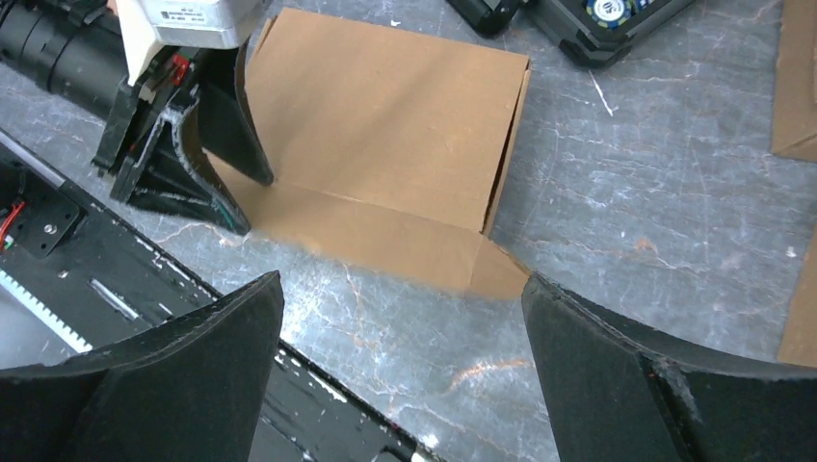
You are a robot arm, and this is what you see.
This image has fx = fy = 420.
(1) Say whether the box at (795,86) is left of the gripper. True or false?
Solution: false
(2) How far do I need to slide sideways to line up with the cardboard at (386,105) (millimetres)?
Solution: 16 millimetres left
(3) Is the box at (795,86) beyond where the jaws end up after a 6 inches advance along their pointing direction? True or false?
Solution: true
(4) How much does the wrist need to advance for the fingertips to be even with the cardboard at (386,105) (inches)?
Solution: 9.2 inches
